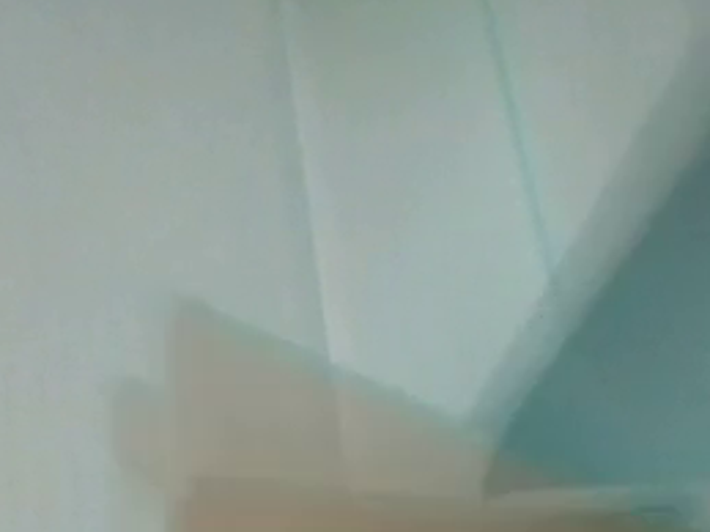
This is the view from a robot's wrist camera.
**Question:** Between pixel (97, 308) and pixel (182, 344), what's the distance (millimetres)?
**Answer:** 15 mm

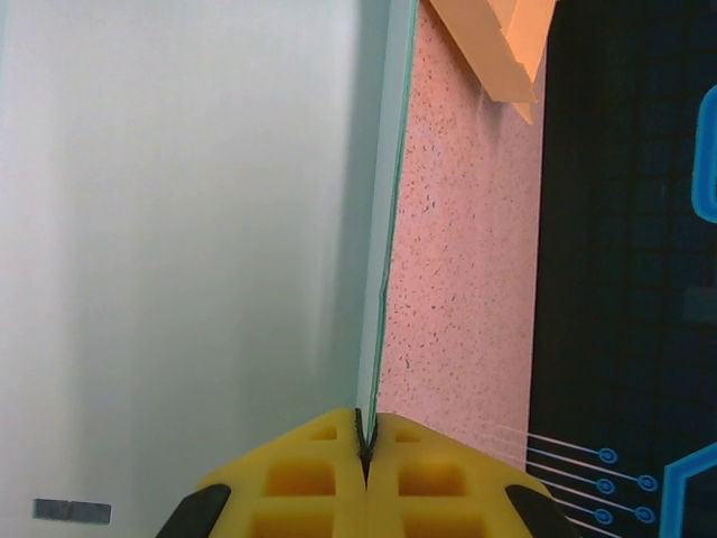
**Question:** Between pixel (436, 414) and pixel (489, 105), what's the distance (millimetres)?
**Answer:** 253 mm

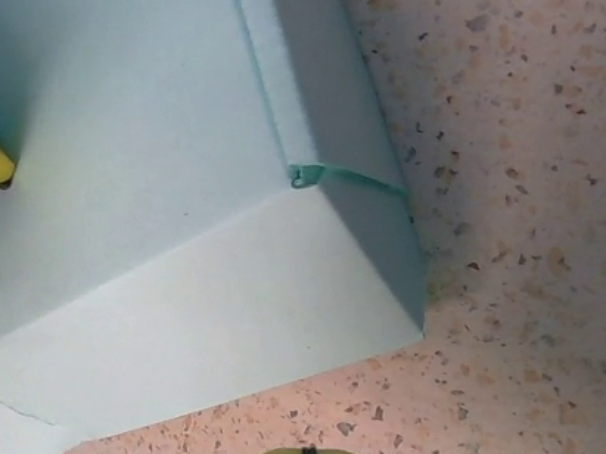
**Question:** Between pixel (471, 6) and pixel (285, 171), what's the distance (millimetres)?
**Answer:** 60 mm

